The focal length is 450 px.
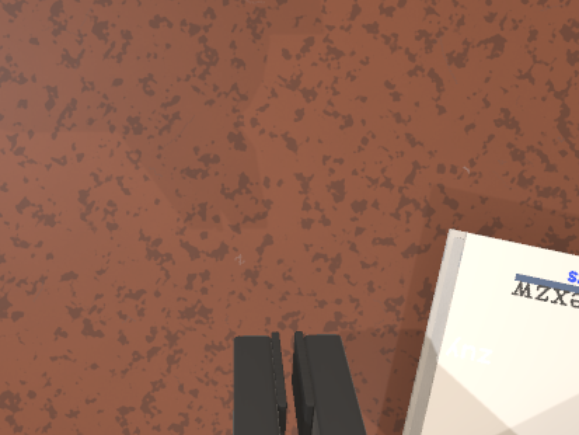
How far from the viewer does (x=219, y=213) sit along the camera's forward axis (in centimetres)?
13.0

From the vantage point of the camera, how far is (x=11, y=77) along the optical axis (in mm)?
120

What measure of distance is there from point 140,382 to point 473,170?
0.117 meters

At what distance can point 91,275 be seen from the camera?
128mm

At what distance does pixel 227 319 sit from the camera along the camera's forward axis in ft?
0.437

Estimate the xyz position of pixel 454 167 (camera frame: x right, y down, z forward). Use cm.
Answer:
(4.8, -1.5, 13.6)

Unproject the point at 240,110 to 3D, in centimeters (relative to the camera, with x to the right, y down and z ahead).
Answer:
(-1.5, -3.1, 12.8)

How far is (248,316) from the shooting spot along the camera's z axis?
134 mm

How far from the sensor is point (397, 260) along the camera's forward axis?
13.7cm

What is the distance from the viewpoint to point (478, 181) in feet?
0.451

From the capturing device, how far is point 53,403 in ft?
0.427

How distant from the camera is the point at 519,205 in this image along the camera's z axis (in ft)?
0.457

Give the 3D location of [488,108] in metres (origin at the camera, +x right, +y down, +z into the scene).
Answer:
(0.057, -0.032, 0.136)
